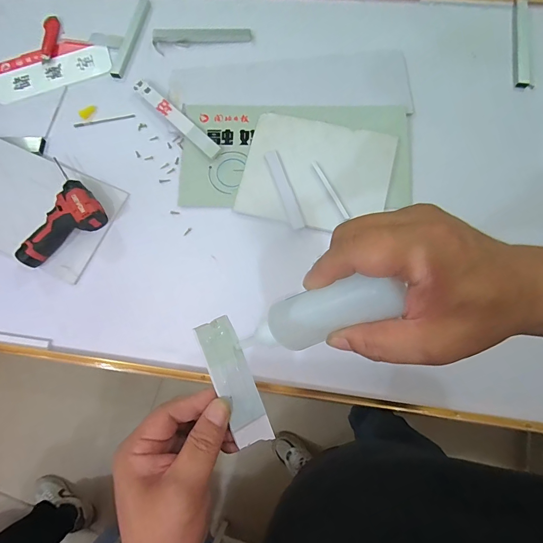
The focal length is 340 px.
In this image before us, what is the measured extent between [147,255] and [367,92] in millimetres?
679

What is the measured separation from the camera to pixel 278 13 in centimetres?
91.4

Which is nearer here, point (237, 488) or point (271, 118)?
point (271, 118)

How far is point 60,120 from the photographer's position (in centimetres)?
83.1

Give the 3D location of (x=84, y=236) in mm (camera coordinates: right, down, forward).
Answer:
(-407, -75, 733)

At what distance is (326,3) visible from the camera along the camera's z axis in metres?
0.93

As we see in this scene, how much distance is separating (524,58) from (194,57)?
0.82 metres

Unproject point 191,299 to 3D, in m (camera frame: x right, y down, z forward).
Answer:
(-0.166, 0.058, 0.696)

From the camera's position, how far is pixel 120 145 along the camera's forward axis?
0.81m

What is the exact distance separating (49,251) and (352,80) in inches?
32.29

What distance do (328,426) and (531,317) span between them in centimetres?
129.6

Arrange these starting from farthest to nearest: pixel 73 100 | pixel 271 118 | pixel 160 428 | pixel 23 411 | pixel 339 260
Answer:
pixel 23 411 → pixel 73 100 → pixel 271 118 → pixel 160 428 → pixel 339 260

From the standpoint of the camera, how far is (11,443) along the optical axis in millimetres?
1469

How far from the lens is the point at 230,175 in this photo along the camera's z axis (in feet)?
2.44

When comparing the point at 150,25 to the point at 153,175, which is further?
the point at 150,25

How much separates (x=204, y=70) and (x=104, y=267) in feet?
1.79

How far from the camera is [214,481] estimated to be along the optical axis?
132.1 cm

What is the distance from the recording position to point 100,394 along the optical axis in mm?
1522

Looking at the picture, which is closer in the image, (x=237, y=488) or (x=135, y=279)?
(x=135, y=279)

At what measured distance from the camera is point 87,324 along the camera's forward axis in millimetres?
689

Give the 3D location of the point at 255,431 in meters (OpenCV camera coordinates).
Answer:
(-0.013, 0.131, 0.276)

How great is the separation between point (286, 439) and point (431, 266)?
127.8 centimetres

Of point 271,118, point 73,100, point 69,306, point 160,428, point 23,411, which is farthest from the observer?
point 23,411
